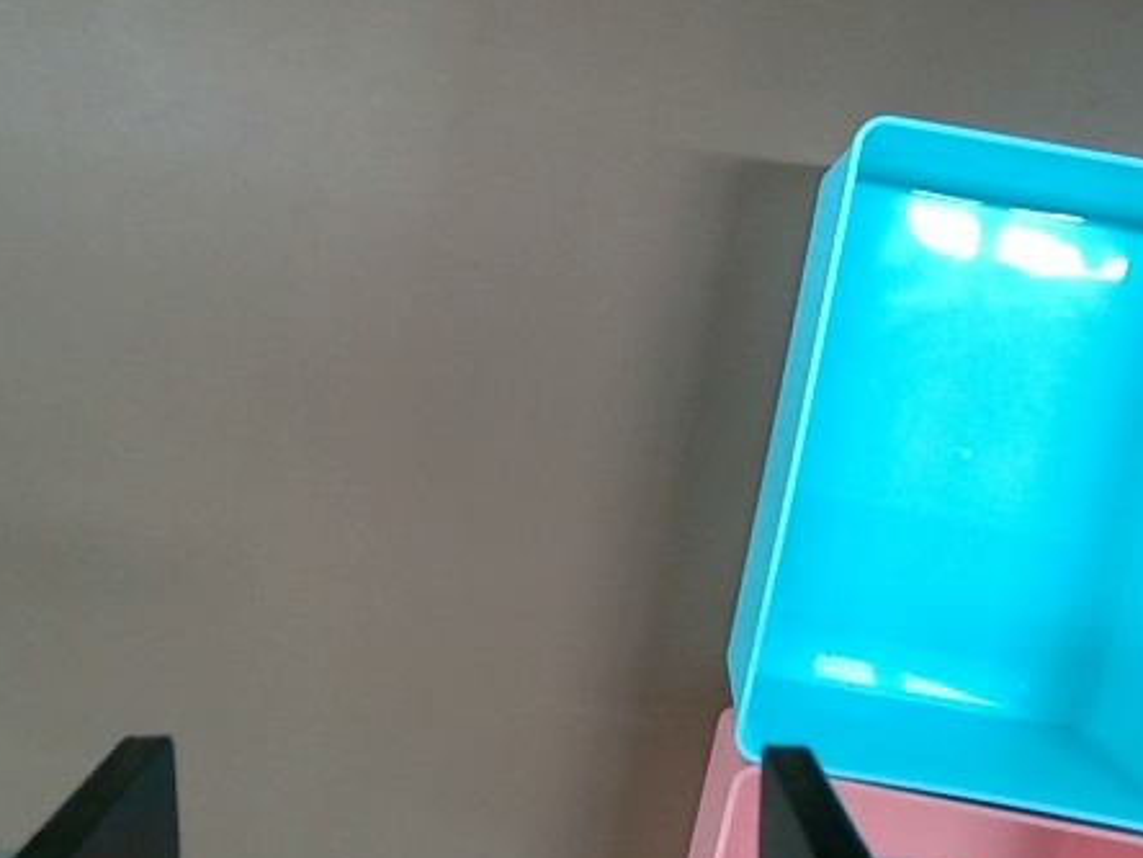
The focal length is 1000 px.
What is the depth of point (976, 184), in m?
0.54
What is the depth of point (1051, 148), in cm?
46.5
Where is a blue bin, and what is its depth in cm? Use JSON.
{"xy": [1059, 359], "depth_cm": 57.1}
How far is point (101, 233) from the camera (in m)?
0.58
